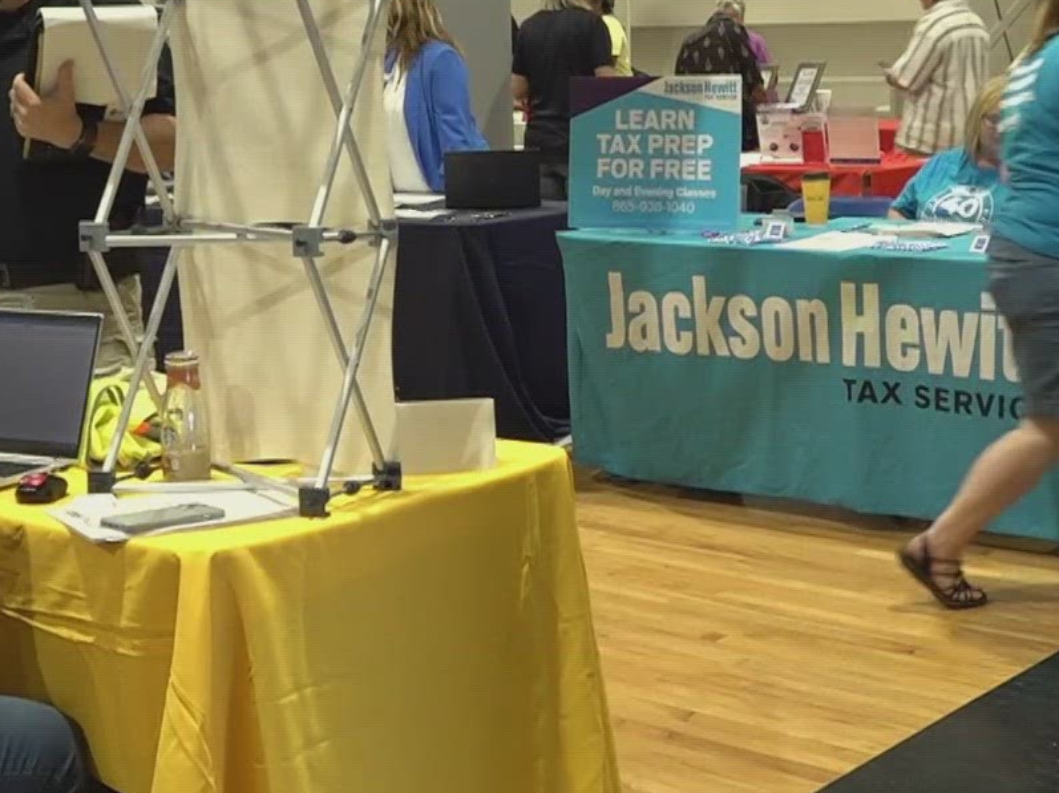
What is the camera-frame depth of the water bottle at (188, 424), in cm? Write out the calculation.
Edges: (176, 352), (187, 482)
Actual size parallel to the image plane ≈ 15.2 cm
Apparent size = √((187 − 176)² + (482 − 352)²) = 130 px
Focal length ≈ 1930 px
Distance from the camera = focal length × actual size / apparent size = 1930 × 15.2 / 130 = 225.7 cm
